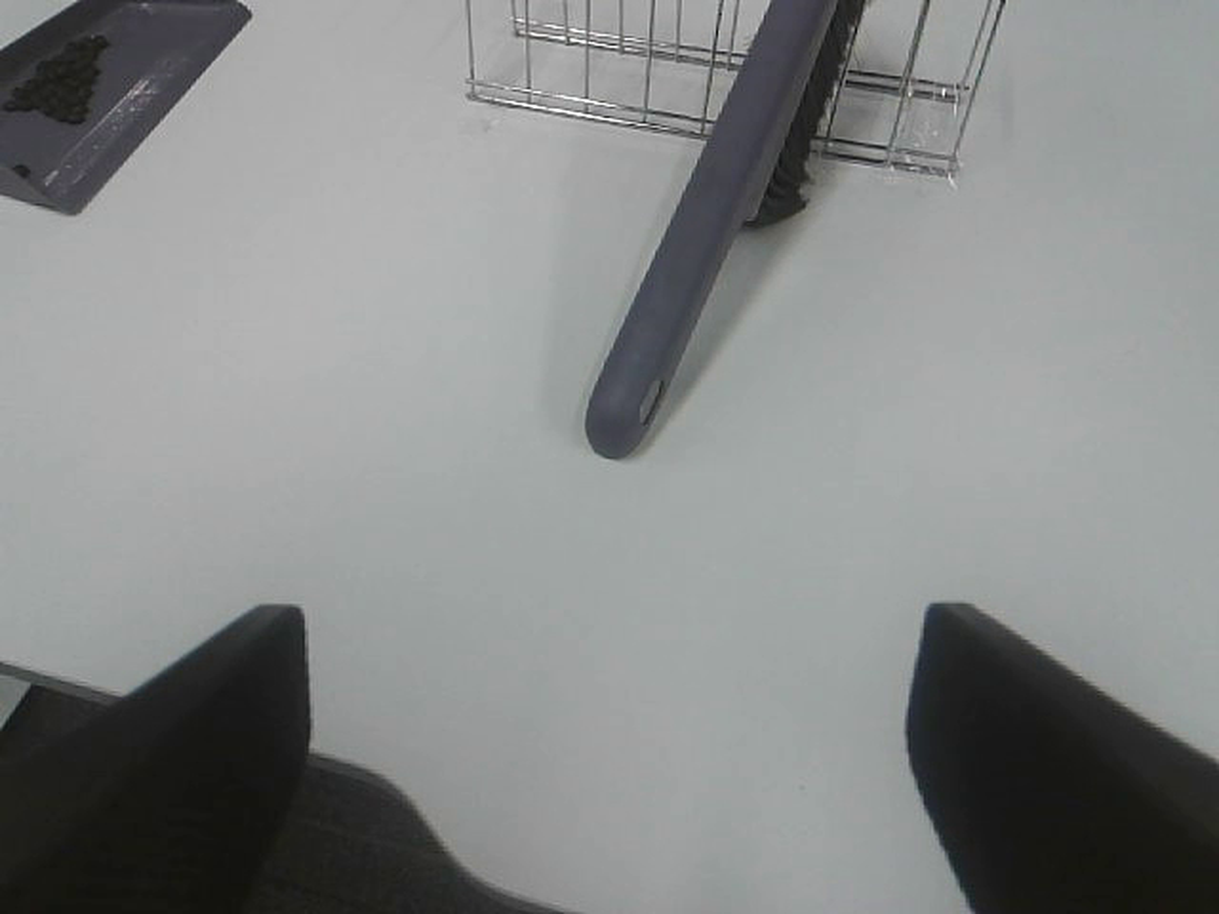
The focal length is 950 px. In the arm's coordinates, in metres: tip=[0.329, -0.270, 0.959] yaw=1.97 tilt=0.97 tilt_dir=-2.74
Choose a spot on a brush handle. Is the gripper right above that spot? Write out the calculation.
Brush handle: at (694, 267)
Where the gripper would land: below the picture
Error right in the picture ≈ 0.043 m
Error up in the picture ≈ 0.252 m
Picture right, in the arm's axes = (cos(yaw), sin(yaw)) = (cos(1.97), sin(1.97)) = (-0.389, 0.921)
Picture up, in the arm's axes = (-sin(yaw), cos(yaw)) = (-0.921, -0.389)
Move = error right × picture right + error up × picture up = 0.043 × (-0.389, 0.921) + 0.252 × (-0.921, -0.389) = (-0.249, -0.058) m
New position = tip + move = (0.329, -0.270) + (-0.249, -0.058) = (0.080, -0.328) m
Distance to move = √((-0.249)² + (-0.058)²) = 0.256 m
Lined up (within 0.02 m)? 0.256 ≥ 0.02, so no
